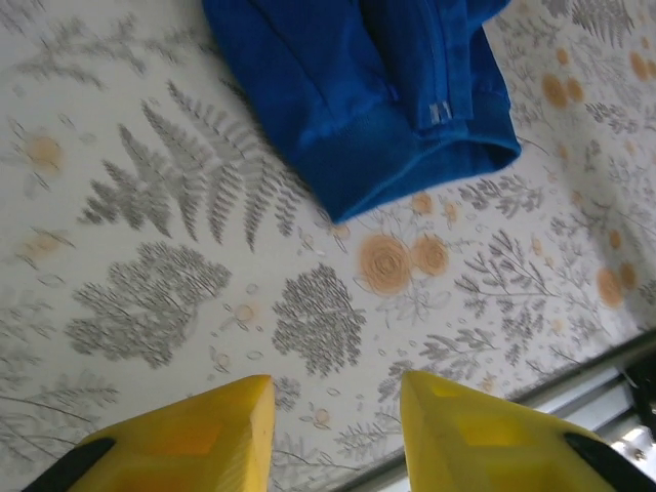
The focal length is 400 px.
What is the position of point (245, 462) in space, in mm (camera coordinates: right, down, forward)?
(-15, 37, 69)

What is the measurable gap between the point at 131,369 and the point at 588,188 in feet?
1.400

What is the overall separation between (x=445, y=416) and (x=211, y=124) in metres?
0.202

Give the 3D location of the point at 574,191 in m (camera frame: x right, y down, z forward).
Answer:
(0.235, -0.054, 0.383)

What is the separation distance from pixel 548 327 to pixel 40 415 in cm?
34.0

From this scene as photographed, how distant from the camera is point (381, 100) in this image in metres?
0.226

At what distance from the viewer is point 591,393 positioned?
336 mm

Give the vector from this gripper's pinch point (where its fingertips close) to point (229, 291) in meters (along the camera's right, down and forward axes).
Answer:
(-0.056, -0.011, 0.116)

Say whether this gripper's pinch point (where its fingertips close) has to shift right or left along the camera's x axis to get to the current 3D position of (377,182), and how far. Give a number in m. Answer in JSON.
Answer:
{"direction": "right", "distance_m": 0.025}

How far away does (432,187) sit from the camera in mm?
291

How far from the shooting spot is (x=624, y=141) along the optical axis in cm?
45.2

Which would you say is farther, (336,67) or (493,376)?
(493,376)

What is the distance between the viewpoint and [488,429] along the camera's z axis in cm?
7.3

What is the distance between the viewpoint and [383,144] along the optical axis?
0.229 meters

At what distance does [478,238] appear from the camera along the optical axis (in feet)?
1.006

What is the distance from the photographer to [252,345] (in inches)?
8.26

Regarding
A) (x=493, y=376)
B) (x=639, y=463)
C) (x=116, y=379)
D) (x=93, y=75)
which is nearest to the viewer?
(x=116, y=379)

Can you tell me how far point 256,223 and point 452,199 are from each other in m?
0.156

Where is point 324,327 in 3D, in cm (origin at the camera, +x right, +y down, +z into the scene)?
(-0.4, 4.7, 23.2)

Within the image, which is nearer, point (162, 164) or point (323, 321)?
point (162, 164)

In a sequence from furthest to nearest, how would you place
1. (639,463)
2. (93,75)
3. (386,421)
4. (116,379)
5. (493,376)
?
(639,463) → (493,376) → (386,421) → (93,75) → (116,379)

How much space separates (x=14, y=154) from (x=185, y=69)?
0.095 meters

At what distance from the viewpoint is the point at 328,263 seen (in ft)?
0.790

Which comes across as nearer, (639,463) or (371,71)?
(371,71)

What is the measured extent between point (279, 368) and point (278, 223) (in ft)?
0.263

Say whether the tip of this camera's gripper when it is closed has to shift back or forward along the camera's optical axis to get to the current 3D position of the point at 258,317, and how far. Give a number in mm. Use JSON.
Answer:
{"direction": "forward", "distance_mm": 121}

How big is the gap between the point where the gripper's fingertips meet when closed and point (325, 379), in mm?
138
